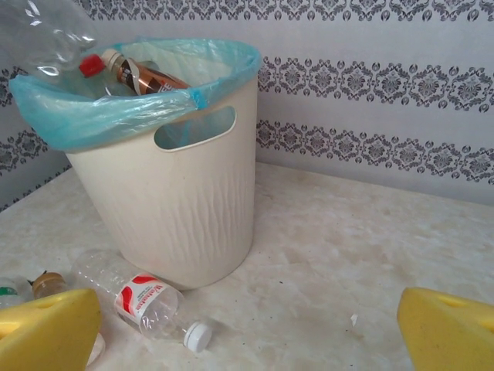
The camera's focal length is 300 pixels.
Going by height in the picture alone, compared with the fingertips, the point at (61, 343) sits lower.
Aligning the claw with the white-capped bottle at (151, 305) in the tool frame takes 116 millimeters left and 215 millimeters down.
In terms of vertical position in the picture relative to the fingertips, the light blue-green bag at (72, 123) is further up.
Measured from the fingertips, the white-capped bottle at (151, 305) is 316 millimeters away.
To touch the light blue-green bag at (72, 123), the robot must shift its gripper 154 millimeters left, 8 millimeters up and 198 millimeters forward.
